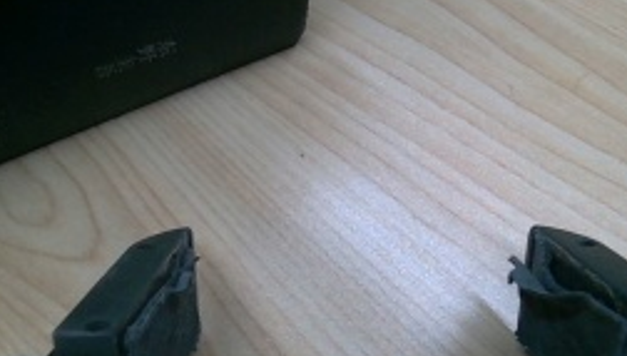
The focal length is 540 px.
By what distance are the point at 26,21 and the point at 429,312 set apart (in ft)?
0.314

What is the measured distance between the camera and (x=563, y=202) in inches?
4.87

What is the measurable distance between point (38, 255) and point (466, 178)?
0.096 metres

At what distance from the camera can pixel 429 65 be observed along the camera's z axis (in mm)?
147

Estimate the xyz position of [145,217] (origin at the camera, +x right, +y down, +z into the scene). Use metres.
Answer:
(-0.037, 0.009, 0.118)

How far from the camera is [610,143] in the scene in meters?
0.134

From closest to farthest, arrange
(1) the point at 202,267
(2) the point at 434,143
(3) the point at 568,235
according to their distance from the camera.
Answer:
(3) the point at 568,235
(1) the point at 202,267
(2) the point at 434,143

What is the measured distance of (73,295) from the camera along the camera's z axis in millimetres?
108

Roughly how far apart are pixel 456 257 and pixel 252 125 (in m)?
0.057

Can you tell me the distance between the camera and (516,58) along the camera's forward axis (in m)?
0.149

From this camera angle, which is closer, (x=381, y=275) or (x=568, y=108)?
(x=381, y=275)

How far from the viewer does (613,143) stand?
0.439ft

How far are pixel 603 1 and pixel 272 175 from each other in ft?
0.377

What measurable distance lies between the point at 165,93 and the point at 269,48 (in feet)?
0.095

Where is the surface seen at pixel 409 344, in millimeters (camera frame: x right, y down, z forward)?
(19, 33, 104)

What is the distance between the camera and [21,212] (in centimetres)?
11.8

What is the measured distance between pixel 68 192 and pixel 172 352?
0.201 feet

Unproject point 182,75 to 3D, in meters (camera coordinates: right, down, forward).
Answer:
(-0.031, -0.024, 0.132)

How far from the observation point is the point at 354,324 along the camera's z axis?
10.6 cm

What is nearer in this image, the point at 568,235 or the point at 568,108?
the point at 568,235

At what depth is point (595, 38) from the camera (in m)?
0.155

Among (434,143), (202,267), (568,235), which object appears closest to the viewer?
(568,235)
